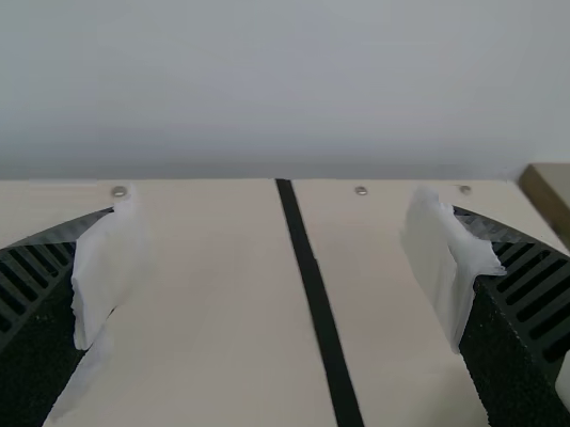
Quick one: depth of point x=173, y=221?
Point x=173, y=221 sits about 0.399 m away.
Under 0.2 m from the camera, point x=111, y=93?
Nope
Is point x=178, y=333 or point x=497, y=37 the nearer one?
Closer: point x=178, y=333
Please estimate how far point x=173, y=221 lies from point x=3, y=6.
Looks like 0.220 m.
